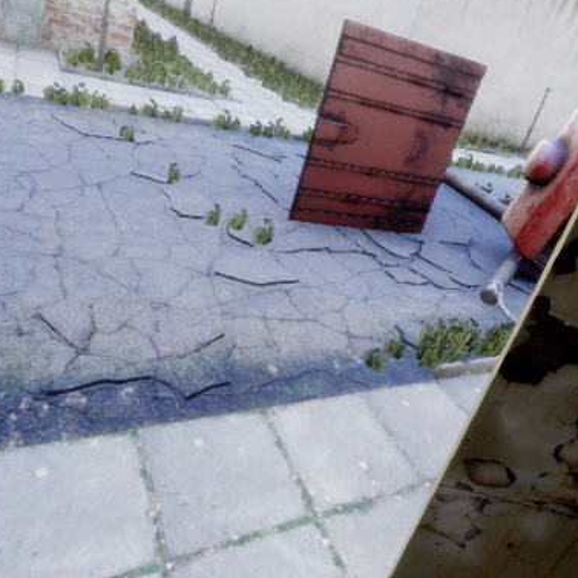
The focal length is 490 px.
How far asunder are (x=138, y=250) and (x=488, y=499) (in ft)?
17.0

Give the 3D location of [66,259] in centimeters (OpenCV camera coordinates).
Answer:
(-234, -35, 539)

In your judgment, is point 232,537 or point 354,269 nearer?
point 232,537

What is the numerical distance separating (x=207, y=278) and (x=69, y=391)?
7.20ft

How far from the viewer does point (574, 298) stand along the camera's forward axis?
1.09 meters

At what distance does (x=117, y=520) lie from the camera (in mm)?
3229

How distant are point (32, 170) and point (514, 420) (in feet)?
24.3

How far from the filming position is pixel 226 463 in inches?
147

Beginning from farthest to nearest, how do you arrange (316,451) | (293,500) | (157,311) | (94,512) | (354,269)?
(354,269), (157,311), (316,451), (293,500), (94,512)

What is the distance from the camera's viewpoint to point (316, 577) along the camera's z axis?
3225mm

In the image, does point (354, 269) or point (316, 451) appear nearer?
point (316, 451)

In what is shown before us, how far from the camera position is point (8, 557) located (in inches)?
115

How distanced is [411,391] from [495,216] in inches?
303

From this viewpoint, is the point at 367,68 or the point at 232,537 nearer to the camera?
the point at 232,537

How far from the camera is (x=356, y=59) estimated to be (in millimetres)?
6568

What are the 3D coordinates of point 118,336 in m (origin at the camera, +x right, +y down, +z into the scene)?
(-1.49, 0.39, 4.57)

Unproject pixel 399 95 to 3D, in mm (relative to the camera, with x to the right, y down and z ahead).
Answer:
(1697, -2975, 7093)

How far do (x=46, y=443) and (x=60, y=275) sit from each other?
2.09 m

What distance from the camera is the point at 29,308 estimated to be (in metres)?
4.60

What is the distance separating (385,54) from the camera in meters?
6.66

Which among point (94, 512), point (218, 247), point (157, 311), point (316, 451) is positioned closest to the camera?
point (94, 512)

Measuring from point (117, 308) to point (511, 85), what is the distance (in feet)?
73.4

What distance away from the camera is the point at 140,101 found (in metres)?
12.0
